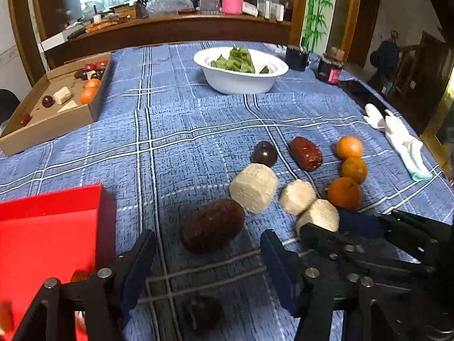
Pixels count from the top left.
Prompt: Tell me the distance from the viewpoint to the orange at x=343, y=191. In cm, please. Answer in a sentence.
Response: I'd say 15 cm.

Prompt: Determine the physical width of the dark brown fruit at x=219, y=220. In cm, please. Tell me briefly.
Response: Around 3 cm across.

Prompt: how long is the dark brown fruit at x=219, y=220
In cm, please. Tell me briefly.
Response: Best guess, 5 cm.

